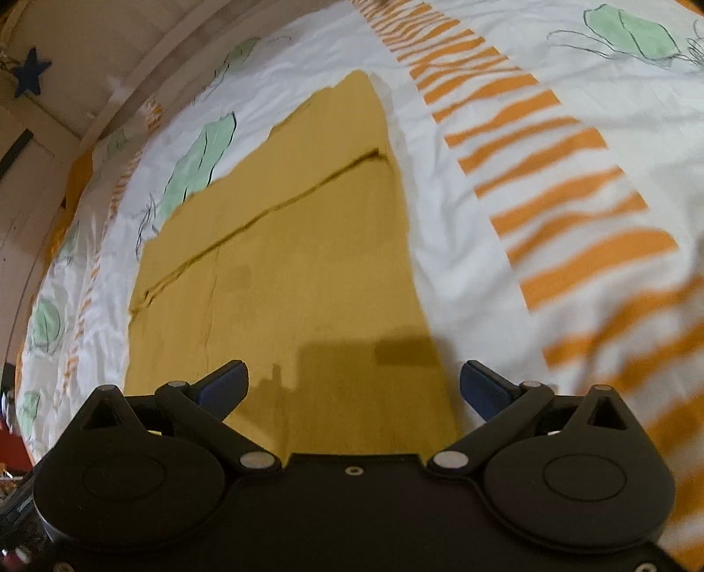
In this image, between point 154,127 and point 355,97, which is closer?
point 355,97

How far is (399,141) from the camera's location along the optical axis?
240 millimetres

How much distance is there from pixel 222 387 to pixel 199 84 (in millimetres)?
1068

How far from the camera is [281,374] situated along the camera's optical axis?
0.649 feet

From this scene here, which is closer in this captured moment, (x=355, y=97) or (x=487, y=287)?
(x=487, y=287)

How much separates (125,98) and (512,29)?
1.314 metres

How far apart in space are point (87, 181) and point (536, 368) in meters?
1.440

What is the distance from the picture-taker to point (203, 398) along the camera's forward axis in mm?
93

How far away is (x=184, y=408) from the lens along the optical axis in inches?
2.85

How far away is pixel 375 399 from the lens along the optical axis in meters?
0.160

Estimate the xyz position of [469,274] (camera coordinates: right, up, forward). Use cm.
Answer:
(5.9, 0.7, 16.5)

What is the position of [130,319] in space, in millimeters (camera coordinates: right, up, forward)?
(-310, -42, 374)

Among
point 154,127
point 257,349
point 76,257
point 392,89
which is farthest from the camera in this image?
point 154,127

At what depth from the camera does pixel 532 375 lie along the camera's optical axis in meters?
0.130

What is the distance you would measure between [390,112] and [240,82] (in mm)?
498

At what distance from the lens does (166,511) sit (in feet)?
0.123

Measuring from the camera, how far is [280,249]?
25.1 cm

